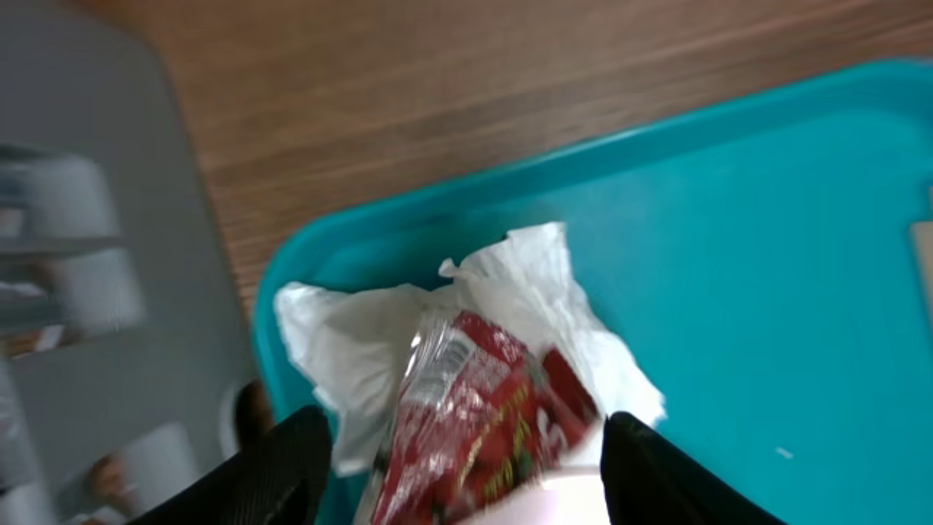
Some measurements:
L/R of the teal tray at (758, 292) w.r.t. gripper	right
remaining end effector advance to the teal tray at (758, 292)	3.9 inches
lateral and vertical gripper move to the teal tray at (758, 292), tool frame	right by 4.7 inches, down by 0.9 inches
